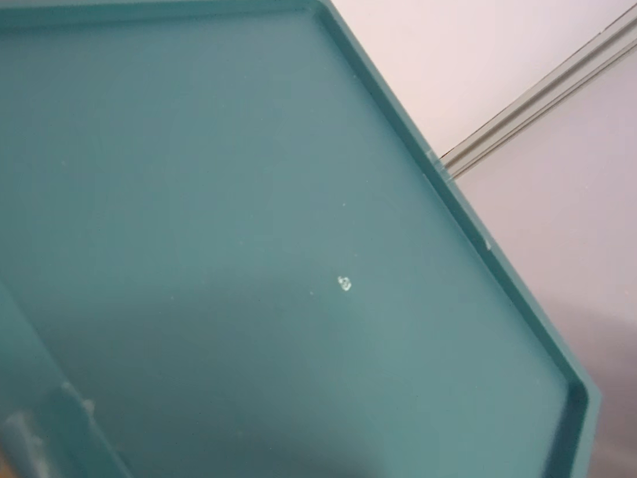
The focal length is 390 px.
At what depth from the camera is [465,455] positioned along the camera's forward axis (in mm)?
124

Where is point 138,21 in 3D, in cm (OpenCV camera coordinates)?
(-5.7, -6.3, 12.2)

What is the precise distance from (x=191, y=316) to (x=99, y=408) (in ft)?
0.09

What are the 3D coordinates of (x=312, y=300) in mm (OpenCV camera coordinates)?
(-2, 17, 115)

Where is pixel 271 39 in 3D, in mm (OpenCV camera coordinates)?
(-20, -73, 164)

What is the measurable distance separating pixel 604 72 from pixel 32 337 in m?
0.65

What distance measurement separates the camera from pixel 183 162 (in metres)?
0.11

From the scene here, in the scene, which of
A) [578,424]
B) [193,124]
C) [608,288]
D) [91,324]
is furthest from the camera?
[608,288]

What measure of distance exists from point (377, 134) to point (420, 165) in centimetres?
2.5

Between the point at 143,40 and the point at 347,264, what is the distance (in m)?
0.09

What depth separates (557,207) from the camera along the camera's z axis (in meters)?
0.60

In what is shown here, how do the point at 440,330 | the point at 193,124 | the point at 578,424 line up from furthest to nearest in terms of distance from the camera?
the point at 578,424
the point at 440,330
the point at 193,124

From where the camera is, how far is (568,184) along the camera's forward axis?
0.59 meters

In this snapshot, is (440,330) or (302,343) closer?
(302,343)

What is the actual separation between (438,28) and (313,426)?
0.39m

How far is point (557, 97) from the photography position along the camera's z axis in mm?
577

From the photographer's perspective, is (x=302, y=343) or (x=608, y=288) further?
(x=608, y=288)

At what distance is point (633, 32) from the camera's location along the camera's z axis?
1.772 ft

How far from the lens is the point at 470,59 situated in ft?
1.55

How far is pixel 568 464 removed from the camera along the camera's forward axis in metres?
0.15

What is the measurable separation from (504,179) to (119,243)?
62.3 centimetres

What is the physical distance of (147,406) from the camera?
0.07m

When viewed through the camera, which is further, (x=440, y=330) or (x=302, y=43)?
(x=302, y=43)
